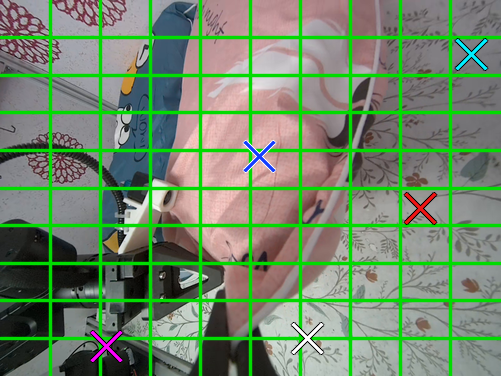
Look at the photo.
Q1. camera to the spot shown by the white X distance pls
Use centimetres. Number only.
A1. 29.4

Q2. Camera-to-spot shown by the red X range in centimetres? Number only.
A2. 25.7

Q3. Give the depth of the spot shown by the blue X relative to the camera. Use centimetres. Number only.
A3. 14.4

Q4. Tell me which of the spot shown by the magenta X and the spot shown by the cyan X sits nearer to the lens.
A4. spot shown by the cyan X

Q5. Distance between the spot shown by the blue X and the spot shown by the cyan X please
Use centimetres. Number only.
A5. 29.4

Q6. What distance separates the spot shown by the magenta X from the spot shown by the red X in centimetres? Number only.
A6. 76.7

